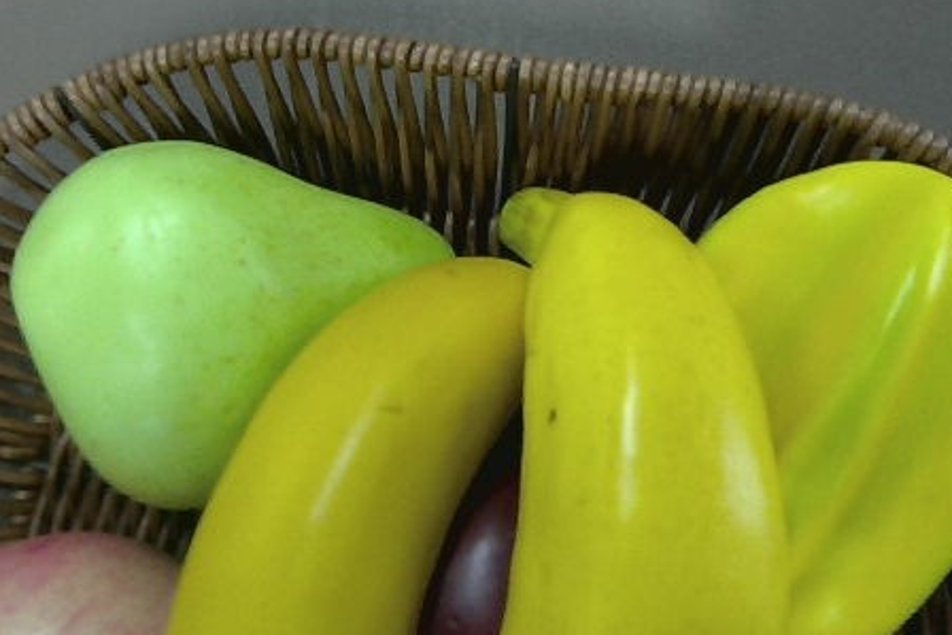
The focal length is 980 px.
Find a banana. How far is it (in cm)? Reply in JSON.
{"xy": [315, 548], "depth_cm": 15.2}
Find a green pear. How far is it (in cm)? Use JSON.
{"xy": [177, 266], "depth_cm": 18.1}
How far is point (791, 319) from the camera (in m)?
0.18
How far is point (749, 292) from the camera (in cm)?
18.3
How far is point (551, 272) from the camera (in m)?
0.16
